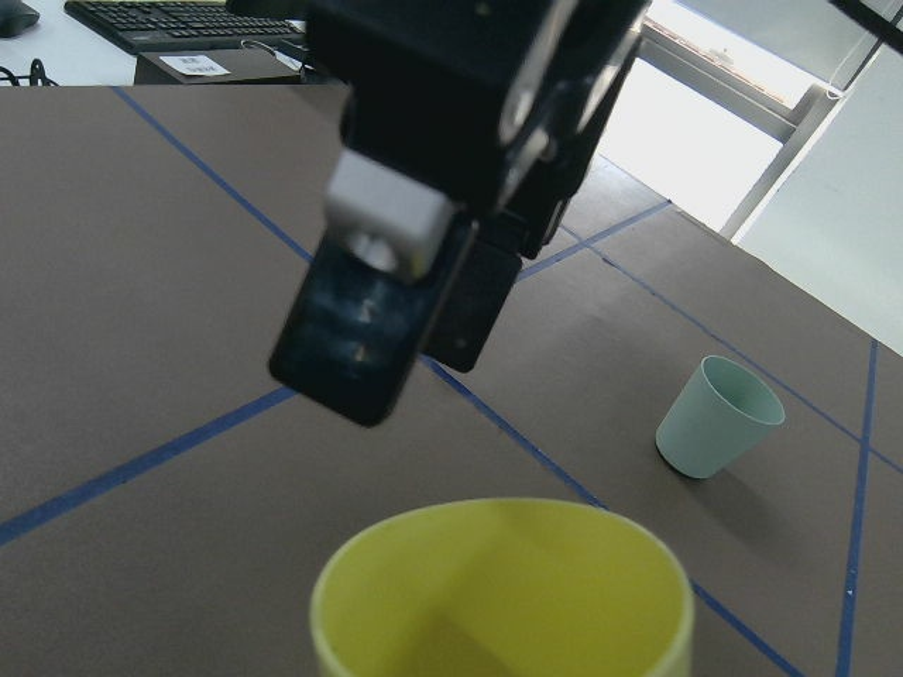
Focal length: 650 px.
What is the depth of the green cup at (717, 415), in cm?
54.3
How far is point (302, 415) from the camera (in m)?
0.429
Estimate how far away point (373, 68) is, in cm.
7.9
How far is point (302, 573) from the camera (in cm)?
34.6
